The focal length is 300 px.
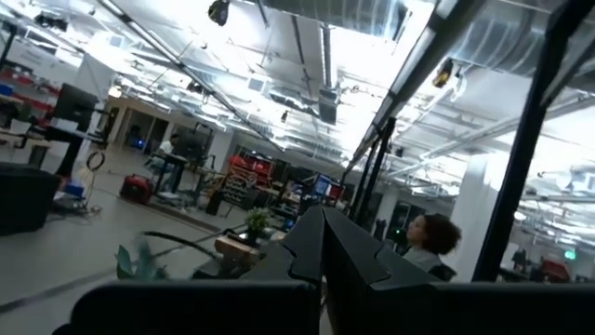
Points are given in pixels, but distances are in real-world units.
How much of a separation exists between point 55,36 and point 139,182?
2.83 m

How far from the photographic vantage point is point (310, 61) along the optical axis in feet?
14.03

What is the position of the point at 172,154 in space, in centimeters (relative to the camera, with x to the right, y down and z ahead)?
(-238.9, -30.5, 564.5)

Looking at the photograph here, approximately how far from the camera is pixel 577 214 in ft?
15.05

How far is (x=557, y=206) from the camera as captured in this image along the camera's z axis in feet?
15.46

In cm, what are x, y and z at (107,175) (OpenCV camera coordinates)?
(-357.7, 9.7, 556.0)

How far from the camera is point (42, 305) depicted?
2.01m

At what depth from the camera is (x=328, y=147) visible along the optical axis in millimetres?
5767

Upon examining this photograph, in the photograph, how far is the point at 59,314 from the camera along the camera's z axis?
6.487 feet

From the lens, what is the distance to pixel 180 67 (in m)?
5.54

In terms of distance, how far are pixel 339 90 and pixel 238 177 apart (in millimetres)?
2580

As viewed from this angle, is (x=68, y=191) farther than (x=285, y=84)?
No

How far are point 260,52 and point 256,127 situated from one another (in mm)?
1738

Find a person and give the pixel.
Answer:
(423, 238)

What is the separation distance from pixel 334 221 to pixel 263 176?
5773mm

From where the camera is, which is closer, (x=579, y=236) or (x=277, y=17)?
(x=277, y=17)

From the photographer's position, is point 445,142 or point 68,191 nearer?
point 68,191

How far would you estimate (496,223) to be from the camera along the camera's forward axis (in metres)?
0.68
